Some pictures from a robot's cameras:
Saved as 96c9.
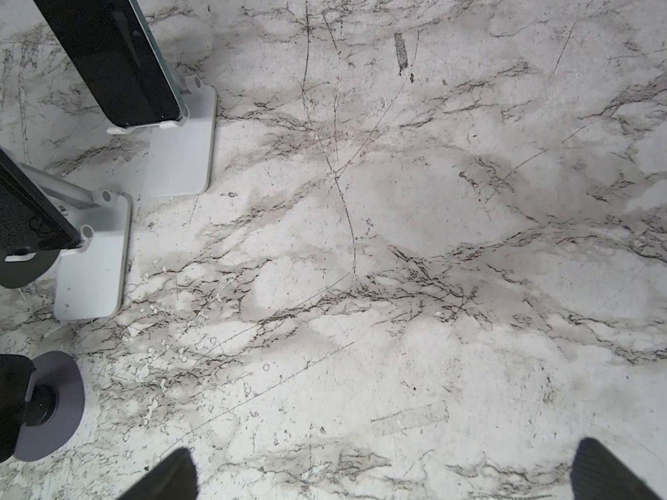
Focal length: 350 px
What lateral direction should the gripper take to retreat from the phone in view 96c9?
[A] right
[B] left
[A] right
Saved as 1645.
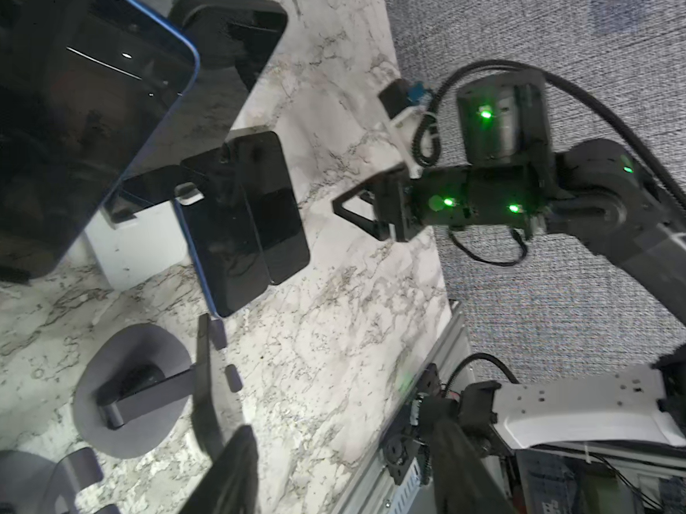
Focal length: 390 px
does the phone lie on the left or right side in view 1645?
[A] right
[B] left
[B] left
